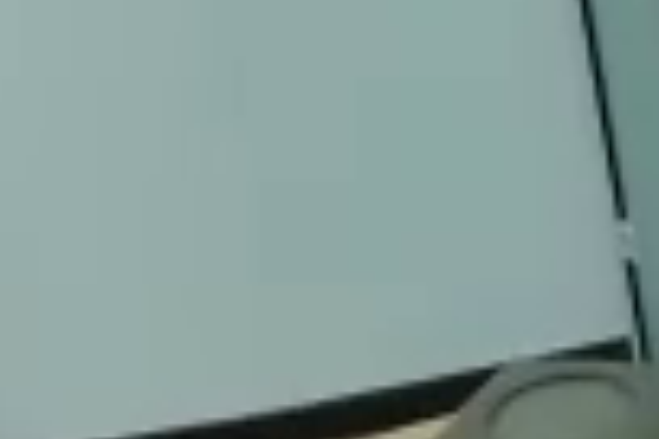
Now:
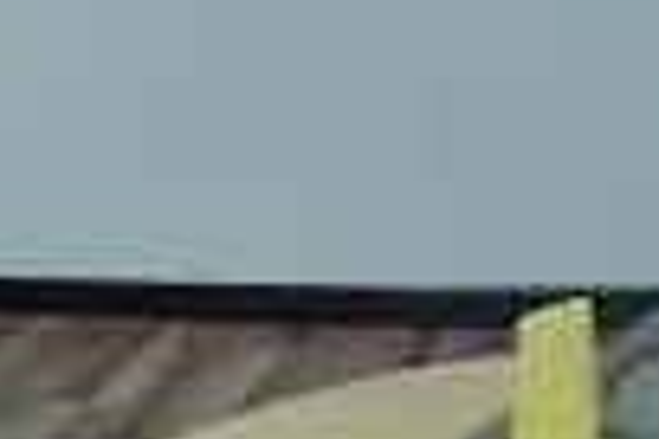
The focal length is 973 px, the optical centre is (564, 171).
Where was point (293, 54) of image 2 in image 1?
[86, 207]
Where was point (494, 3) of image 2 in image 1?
[276, 124]
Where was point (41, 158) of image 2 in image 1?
out of view
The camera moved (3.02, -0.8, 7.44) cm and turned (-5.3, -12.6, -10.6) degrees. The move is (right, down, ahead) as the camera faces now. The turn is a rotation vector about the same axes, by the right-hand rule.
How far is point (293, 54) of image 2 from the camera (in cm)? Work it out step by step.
Same point in image 1: (86, 207)
Lens distortion: too large to triangulate
Depth by eye ≈ 199.0 cm
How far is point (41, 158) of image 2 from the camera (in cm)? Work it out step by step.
Same point in image 1: out of view, so can't triangulate
Depth by eye ≈ 215.5 cm
